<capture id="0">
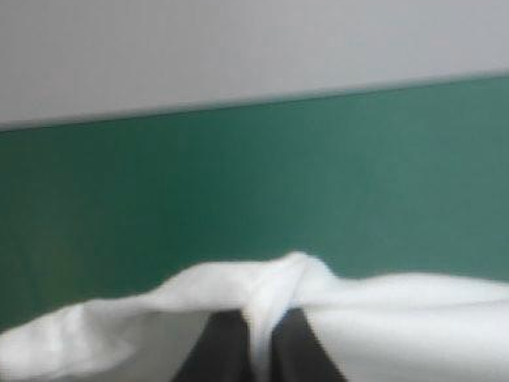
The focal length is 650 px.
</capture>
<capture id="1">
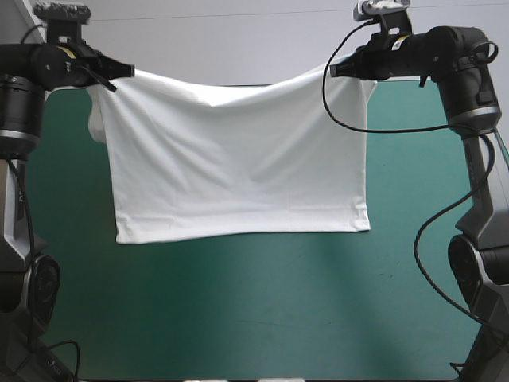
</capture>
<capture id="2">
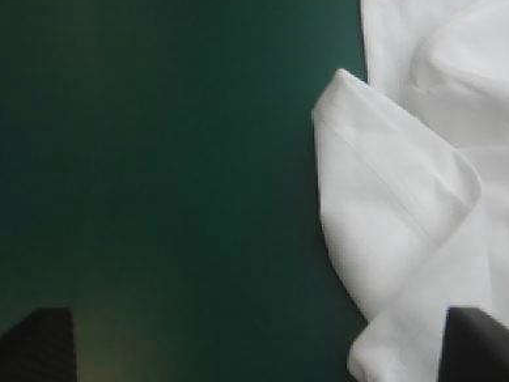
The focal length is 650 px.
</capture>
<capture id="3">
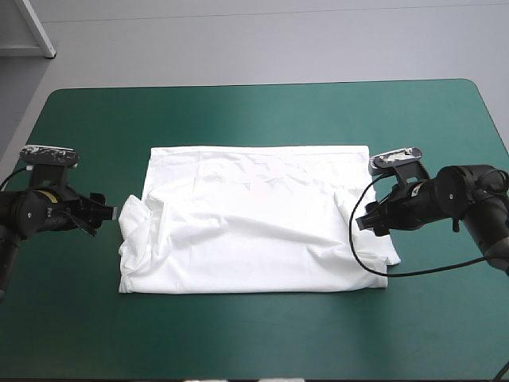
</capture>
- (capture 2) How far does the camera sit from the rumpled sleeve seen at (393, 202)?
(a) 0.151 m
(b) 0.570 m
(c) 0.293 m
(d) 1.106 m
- c
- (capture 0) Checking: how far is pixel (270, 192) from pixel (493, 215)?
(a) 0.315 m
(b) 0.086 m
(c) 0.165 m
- c
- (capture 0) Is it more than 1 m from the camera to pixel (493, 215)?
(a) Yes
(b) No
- b
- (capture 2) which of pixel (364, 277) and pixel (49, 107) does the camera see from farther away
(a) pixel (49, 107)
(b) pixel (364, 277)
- a
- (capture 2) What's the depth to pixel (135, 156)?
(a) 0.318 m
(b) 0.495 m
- a
